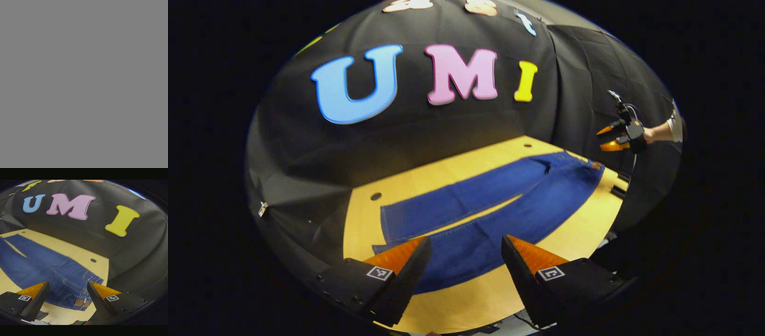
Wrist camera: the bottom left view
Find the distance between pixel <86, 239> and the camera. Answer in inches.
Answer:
Roughly 25.8 in.
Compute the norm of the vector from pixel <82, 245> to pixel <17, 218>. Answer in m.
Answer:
Roughly 0.889 m.
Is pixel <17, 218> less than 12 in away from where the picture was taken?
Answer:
No.
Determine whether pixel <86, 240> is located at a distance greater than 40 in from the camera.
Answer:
No.
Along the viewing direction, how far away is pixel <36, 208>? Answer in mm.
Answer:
Roughly 493 mm.
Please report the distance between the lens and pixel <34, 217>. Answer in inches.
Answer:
Roughly 22.1 in.
